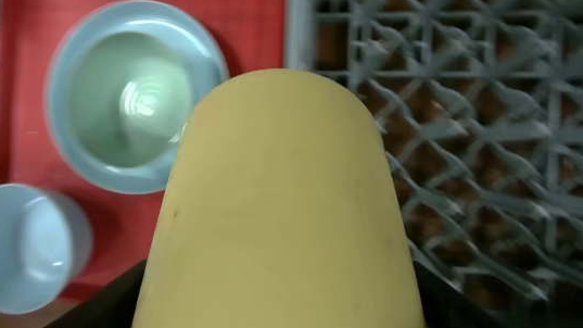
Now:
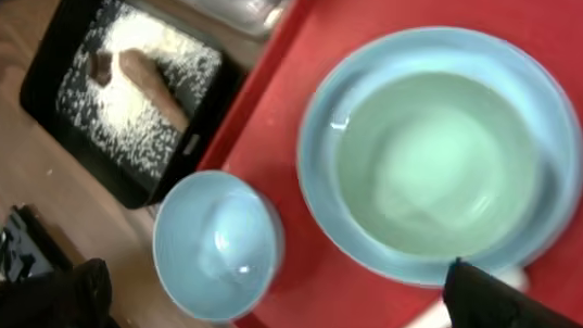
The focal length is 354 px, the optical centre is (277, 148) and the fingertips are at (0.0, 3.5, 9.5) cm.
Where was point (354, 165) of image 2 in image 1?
[98, 128]
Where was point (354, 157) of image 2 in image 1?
[95, 122]
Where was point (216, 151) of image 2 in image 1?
out of view
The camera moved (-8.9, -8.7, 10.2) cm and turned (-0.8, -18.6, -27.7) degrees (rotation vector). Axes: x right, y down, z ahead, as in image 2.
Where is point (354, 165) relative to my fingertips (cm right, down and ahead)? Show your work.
In image 1: (98, 128)
Lens distortion: small
Without the rotation = (98, 128) rotated by (0.8, 18.6, 27.7) degrees = (249, 77)
Parallax in x = 249 - 354 = -105 px
Pixels from centre = 249 - 277 = -28 px
Depth = (focal length × move right - pixels from centre × move ahead) / parallax = (354 × (-8.9) - (-28) × 10.2) / (-105) = (-3150.6 - (-285.6)) / (-105) = -2865 / (-105) = 27.3 cm
Right of the camera = (x - centre x) × depth / focal length = (354 - 277) × 27.3 / 354 = 5.9 cm
Down from the camera = (y - centre y) × depth / focal length = (165 - 148) × 27.3 / 354 = 1.3 cm
From the fingertips = (right, down, depth) - fingertips = (5.9, 1.3, 27.3) - (0.0, 3.5, 9.5) = (5.9, -2.2, 17.8) cm
Would the fingertips close on that exact spot? no
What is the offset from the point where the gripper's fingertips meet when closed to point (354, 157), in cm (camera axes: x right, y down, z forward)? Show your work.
In image 1: (95, 122)
Lens distortion: small
Without the rotation = (95, 122) rotated by (0.8, 18.6, 27.7) degrees = (249, 71)
Parallax in x = 249 - 354 = -105 px
Pixels from centre = 249 - 277 = -28 px
Depth = (focal length × move right - pixels from centre × move ahead) / parallax = (354 × (-8.9) - (-28) × 10.2) / (-105) = (-3150.6 - (-285.6)) / (-105) = -2865 / (-105) = 27.3 cm
Right of the camera = (x - centre x) × depth / focal length = (354 - 277) × 27.3 / 354 = 5.9 cm
Down from the camera = (y - centre y) × depth / focal length = (157 - 148) × 27.3 / 354 = 0.7 cm
From the fingertips = (right, down, depth) - fingertips = (5.9, 0.7, 27.3) - (0.0, 3.5, 9.5) = (5.9, -2.8, 17.8) cm
Would the fingertips close on that exact spot? no
